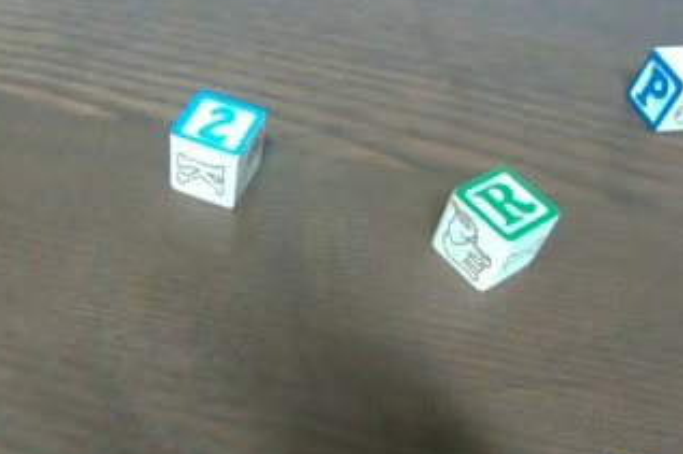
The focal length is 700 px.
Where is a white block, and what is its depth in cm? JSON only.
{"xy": [220, 123], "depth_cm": 26.6}
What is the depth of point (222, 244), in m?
0.272
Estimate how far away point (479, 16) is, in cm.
39.0
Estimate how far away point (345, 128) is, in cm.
32.1
